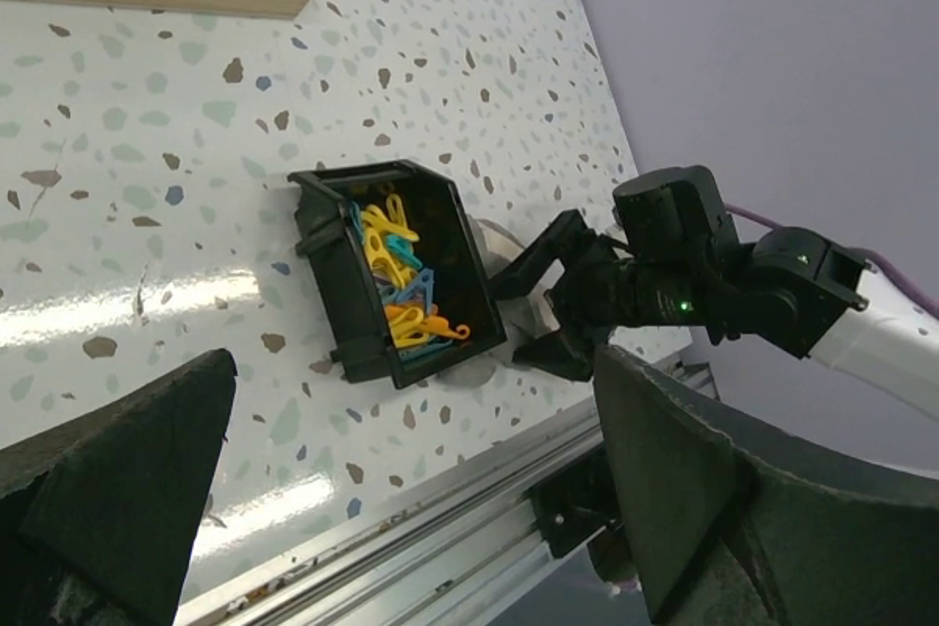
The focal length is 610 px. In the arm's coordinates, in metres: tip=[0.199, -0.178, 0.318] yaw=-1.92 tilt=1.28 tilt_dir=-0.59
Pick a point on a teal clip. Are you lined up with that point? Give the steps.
Teal clip: pixel (399, 247)
Spot straight below the gripper: (122, 430)
Gap right in the picture ≈ 0.181 m
Gap up in the picture ≈ 0.155 m
Picture right, in the arm's axes = (cos(yaw), sin(yaw)) = (cos(-1.92), sin(-1.92)) = (-0.342, -0.940)
Picture up, in the arm's axes = (-sin(yaw), cos(yaw)) = (0.940, -0.342)
Move = gap right × picture right + gap up × picture up = 0.181 × (-0.342, -0.940) + 0.155 × (0.940, -0.342) = (0.084, -0.223) m
Target = tip + move = (0.199, -0.178) + (0.084, -0.223) = (0.283, -0.401) m
Length of the move = √(0.084² + (-0.223)²) = 0.238 m
Lined up (within 0.02 m)? 0.238 ≥ 0.02, so no
